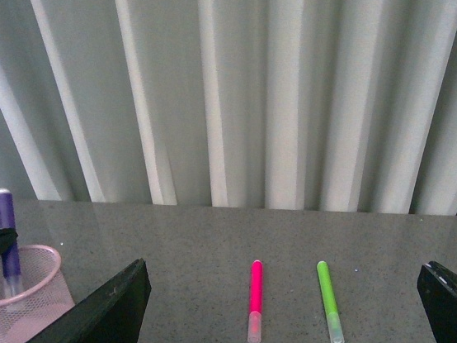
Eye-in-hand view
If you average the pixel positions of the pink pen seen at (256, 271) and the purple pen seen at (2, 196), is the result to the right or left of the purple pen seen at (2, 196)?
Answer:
Right
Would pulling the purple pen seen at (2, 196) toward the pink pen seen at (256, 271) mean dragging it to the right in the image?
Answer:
Yes
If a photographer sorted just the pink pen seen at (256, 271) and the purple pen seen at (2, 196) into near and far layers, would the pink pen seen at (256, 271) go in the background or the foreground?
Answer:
The background
